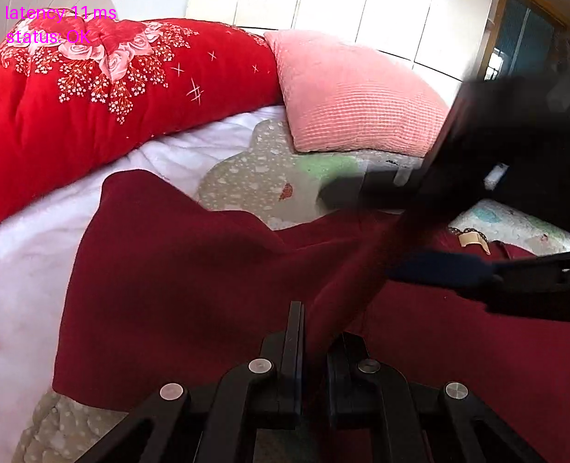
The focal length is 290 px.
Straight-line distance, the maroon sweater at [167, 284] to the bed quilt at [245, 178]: 20.7 cm.
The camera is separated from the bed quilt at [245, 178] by 33.2 cm.
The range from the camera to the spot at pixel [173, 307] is 14.3 cm.
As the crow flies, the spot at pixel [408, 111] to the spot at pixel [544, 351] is 40.1 cm.
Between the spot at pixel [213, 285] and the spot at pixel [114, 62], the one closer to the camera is the spot at pixel [213, 285].
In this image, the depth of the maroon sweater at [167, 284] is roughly 14.8 cm.
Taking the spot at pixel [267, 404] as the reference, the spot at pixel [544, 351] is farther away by 9.5 cm.
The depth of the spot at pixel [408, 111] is 41.1 cm.
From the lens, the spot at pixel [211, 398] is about 6.7 cm away.
